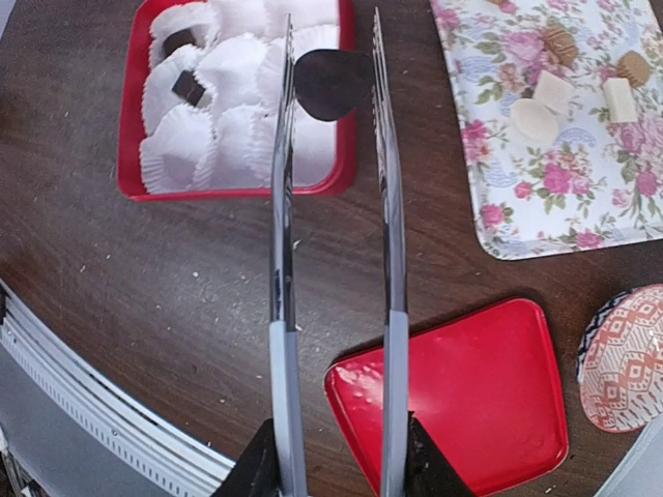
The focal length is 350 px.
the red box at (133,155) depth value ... 257 mm
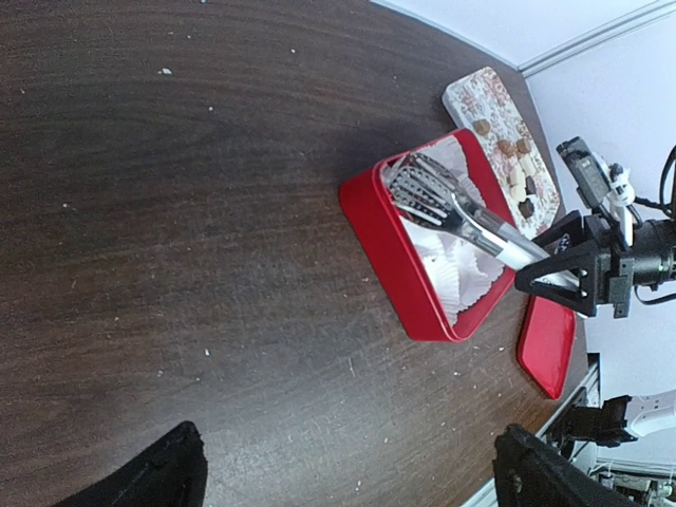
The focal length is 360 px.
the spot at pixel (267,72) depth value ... 306 mm
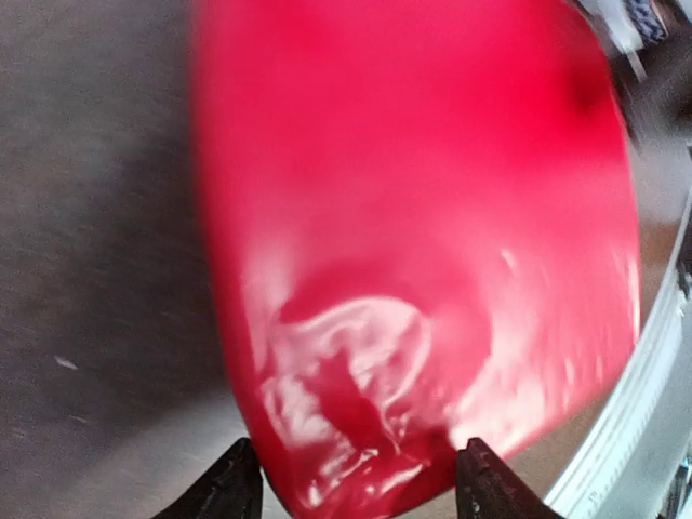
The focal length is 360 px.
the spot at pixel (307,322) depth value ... 92 mm
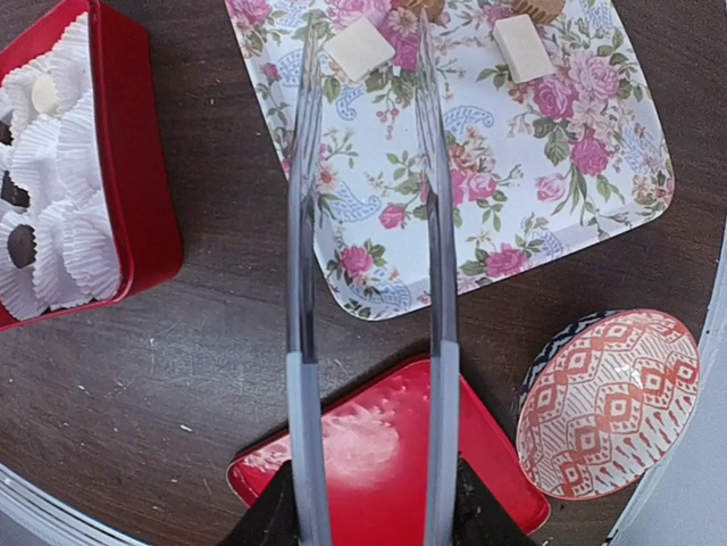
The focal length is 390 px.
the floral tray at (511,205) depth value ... 199 mm
